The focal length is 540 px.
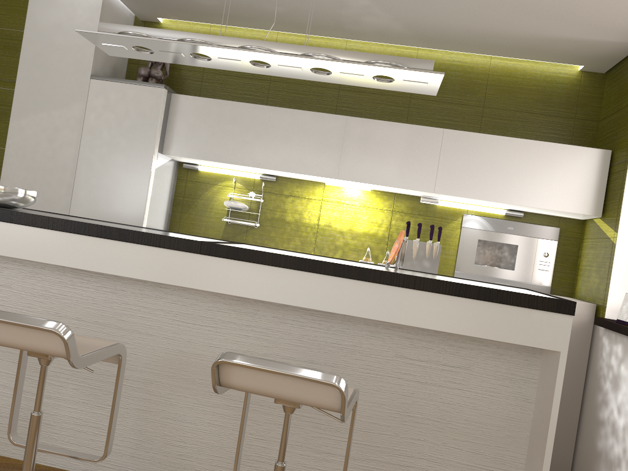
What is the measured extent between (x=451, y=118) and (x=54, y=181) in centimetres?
281

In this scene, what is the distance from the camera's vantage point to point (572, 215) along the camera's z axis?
11.8 feet

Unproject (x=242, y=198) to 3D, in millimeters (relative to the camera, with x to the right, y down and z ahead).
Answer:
(-523, -271, 3980)

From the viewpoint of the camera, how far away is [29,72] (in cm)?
377

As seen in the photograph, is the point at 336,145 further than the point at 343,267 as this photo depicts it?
Yes

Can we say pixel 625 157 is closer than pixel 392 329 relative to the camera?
No

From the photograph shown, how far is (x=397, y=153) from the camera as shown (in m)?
3.61

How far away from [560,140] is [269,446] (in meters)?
2.88

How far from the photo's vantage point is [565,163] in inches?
137

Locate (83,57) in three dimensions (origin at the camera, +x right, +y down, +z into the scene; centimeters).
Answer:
(-158, -122, 373)

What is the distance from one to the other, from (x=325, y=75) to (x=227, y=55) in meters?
0.46

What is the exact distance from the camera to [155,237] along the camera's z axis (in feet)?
7.33

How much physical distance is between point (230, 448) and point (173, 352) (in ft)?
1.60

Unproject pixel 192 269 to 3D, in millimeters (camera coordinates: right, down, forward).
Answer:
(-494, 139, 2218)

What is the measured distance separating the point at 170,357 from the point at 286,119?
6.21 feet

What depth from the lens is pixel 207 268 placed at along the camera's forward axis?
221 centimetres

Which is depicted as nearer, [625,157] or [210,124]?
[625,157]

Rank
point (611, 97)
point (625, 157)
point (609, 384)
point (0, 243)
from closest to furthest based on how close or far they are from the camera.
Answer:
1. point (0, 243)
2. point (609, 384)
3. point (625, 157)
4. point (611, 97)

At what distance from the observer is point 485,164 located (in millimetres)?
3541

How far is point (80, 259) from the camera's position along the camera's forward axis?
2.28 meters

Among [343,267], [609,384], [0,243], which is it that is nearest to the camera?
[343,267]

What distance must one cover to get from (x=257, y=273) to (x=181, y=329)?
512 mm

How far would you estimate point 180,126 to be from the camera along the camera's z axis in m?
3.78
